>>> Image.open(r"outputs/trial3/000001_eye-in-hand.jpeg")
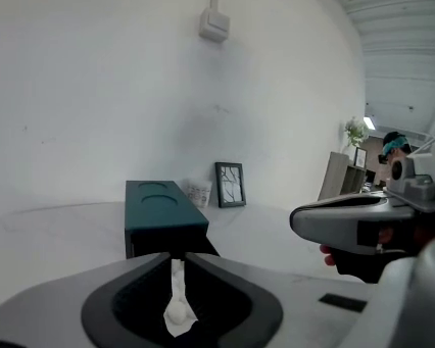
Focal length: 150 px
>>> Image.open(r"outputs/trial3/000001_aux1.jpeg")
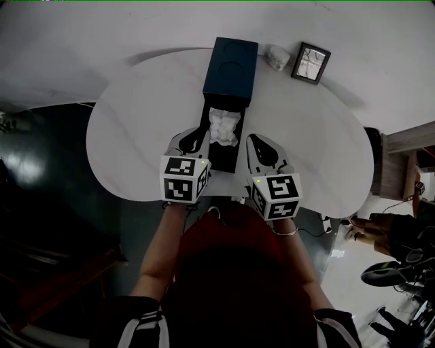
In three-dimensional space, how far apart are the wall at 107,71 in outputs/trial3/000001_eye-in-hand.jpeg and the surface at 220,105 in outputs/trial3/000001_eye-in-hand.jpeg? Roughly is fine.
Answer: about 34 centimetres
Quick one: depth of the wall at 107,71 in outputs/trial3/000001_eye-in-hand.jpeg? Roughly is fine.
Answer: about 28 centimetres
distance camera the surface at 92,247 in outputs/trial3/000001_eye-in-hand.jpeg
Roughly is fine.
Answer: about 21 centimetres
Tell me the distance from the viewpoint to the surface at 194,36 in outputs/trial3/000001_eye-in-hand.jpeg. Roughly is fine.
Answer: about 38 centimetres
